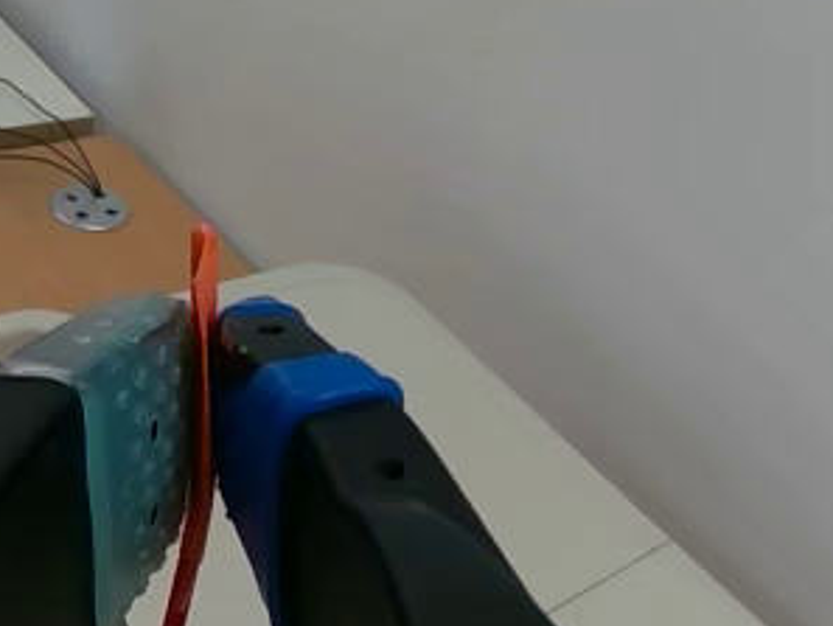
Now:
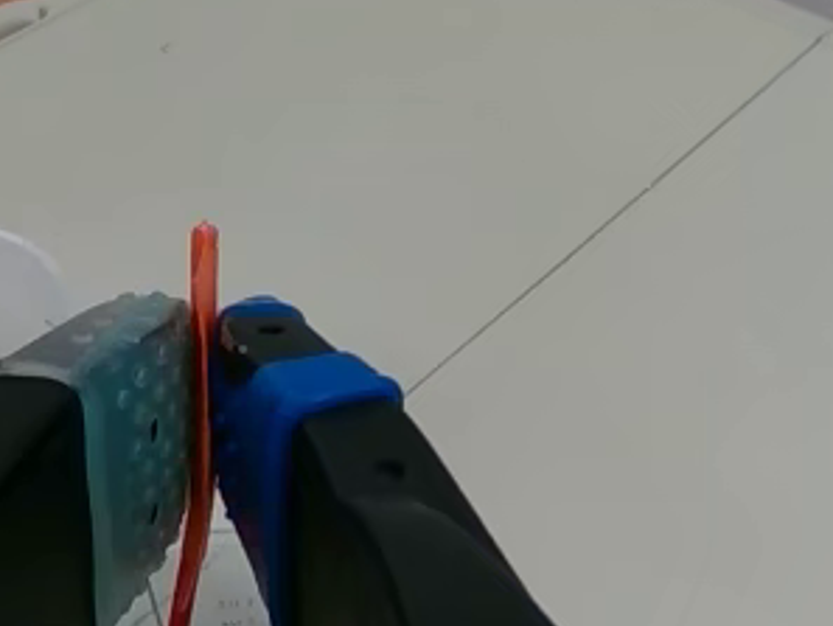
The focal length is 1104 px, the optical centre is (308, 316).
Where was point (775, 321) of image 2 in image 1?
out of view
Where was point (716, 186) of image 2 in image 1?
out of view
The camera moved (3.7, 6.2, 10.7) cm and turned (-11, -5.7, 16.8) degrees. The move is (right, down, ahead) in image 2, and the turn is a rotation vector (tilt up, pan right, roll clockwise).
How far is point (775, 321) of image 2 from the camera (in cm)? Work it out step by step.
Same point in image 1: out of view, so can't triangulate
Depth by eye: about 36.4 cm
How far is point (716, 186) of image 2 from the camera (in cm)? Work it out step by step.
Same point in image 1: out of view, so can't triangulate
Depth by eye: about 40.6 cm
